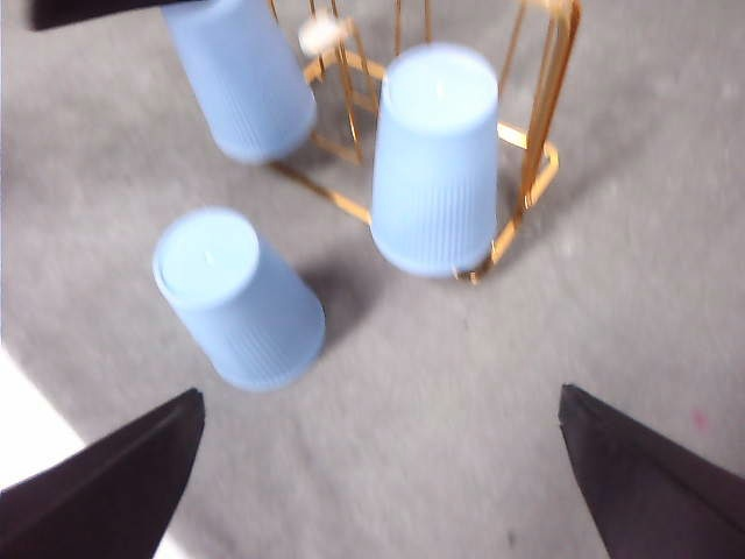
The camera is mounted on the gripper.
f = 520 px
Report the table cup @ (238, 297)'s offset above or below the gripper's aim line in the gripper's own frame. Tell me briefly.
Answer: Move 34 mm down.
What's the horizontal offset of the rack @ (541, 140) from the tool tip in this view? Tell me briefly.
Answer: Around 93 mm to the right.
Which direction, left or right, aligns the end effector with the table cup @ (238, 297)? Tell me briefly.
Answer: Left!
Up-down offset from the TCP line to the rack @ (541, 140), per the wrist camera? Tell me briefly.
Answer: Looks like 36 mm up.
